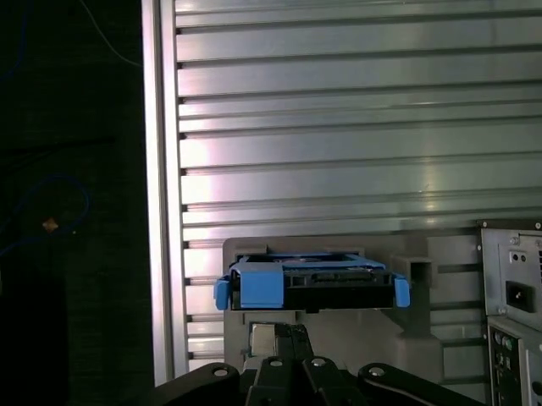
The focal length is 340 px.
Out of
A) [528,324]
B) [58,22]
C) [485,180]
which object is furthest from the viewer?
[58,22]

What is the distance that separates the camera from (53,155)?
1.193 m

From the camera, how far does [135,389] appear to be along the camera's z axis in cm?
115.4

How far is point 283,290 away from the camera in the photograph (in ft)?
0.667

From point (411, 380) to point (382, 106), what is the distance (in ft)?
1.049

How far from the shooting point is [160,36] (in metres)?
0.380

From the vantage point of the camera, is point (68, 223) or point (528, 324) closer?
point (528, 324)

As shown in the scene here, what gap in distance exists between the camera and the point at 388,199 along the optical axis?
14.28 inches

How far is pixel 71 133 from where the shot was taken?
119.8cm

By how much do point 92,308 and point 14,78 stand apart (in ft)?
2.909

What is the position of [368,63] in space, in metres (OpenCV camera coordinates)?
(0.108, -0.159, 0.368)

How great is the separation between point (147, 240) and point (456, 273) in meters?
1.031

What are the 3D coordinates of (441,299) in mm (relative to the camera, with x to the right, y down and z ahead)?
(183, 100, 358)

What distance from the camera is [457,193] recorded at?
362mm

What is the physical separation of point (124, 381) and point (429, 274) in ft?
3.931

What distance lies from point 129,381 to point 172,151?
1103 millimetres

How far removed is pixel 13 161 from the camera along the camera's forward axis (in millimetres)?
1179

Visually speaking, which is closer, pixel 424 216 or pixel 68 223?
pixel 424 216

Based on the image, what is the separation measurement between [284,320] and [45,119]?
1.275m

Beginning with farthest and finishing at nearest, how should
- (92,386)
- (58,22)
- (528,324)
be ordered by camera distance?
(58,22)
(92,386)
(528,324)

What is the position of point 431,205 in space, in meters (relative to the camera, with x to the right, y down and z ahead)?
(0.174, -0.002, 0.362)

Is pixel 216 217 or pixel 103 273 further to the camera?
pixel 103 273

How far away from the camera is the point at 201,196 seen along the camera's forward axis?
365 millimetres
